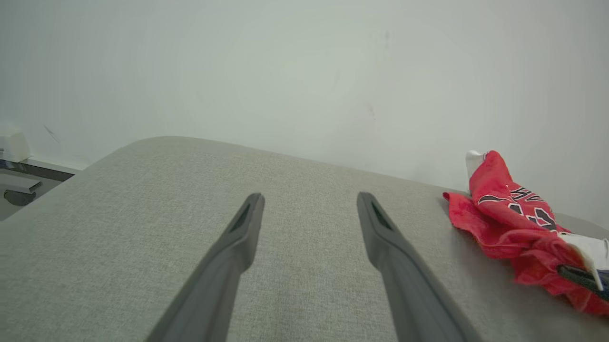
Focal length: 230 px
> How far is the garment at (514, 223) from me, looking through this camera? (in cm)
26.9 cm.
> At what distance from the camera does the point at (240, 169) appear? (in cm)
34.6 cm.
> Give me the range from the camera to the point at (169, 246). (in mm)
209 mm.
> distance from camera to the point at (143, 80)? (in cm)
56.4 cm.
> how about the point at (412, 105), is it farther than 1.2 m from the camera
No.
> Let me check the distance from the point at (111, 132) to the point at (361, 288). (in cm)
76.7 cm.
